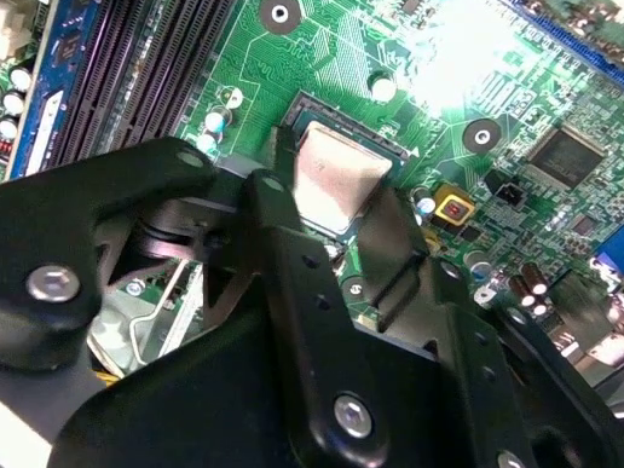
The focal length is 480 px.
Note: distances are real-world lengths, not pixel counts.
Going straight from the spot at pixel (26, 80) to the spot at pixel (464, 404) covers 139 mm.
From the viewpoint of this photo, the spot at pixel (426, 88) is 147 mm away.
The distance from the spot at pixel (485, 374) to the spot at pixel (426, 88) is 91 mm.
In camera coordinates, the spot at pixel (27, 402) has a depth of 60 mm.
The 3D distance between the spot at pixel (490, 132) and the spot at pixel (27, 402) comes to 144 mm.
The camera sees the spot at pixel (464, 404) at a depth of 79 mm.
Between the spot at pixel (26, 80) and the spot at pixel (490, 132), the more distant from the lens is the spot at pixel (490, 132).
